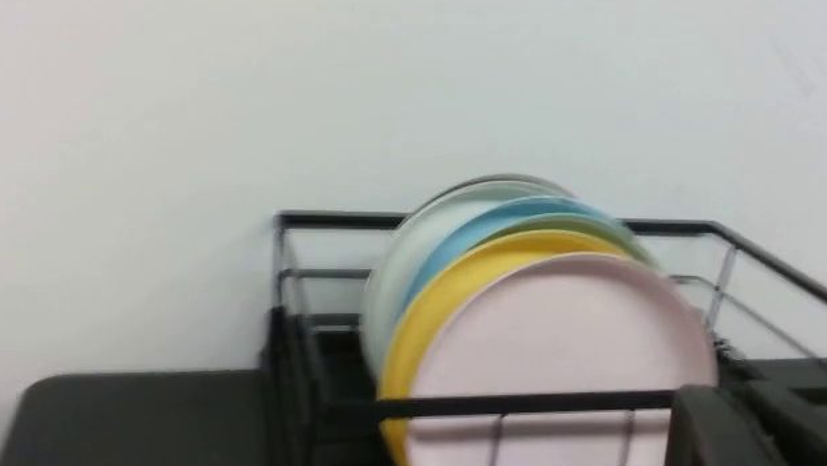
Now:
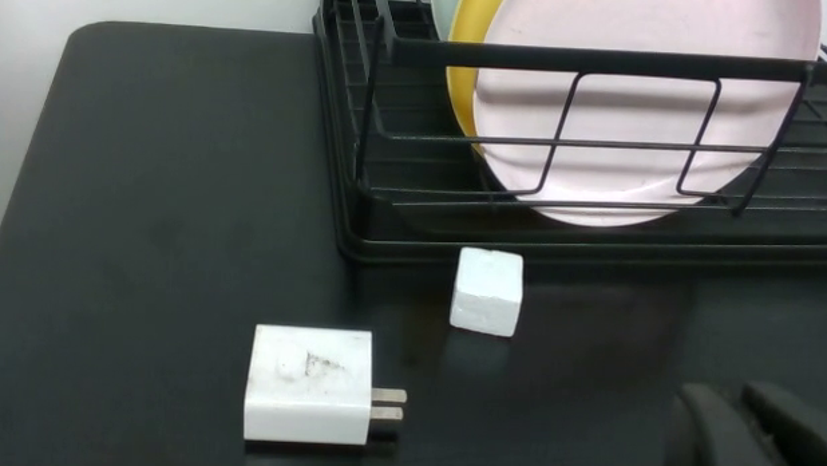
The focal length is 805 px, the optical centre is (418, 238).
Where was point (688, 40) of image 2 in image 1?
[597, 372]
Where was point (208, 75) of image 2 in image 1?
[156, 423]
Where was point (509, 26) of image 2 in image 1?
[433, 372]
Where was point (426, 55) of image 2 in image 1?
[357, 413]
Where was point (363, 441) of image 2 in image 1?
out of view
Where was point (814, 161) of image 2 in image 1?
hidden
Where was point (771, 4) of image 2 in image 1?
[663, 337]
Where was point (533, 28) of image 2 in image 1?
[457, 372]
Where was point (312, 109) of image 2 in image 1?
[257, 449]
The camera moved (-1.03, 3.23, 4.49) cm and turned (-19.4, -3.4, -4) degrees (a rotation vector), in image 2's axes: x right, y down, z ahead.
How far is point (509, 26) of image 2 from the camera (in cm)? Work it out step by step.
In image 1: (433, 372)
Lens distortion: small
Corrected for the turn = (433, 372) rotated by (19.4, 3.4, 4) degrees = (482, 99)
Parallax in y = 99 - 26 = 73 px
Pixels from centre = 99 - 238 = -139 px
Depth = (focal length * move down - pixels from centre * move ahead) / parallax = (805 * 3.23 - (-139) * 4.49) / 73 = (2600.15 - (-624.11)) / 73 = 3224.26 / 73 = 44.2 cm
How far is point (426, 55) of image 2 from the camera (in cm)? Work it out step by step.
In image 1: (357, 413)
Lens distortion: small
Corrected for the turn = (357, 413) rotated by (19.4, 3.4, 4) degrees = (403, 134)
Parallax in y = 134 - 55 = 79 px
Pixels from centre = 134 - 238 = -104 px
Depth = (focal length * move down - pixels from centre * move ahead) / parallax = (805 * 3.23 - (-104) * 4.49) / 79 = (2600.15 - (-466.96)) / 79 = 3067.11 / 79 = 38.8 cm
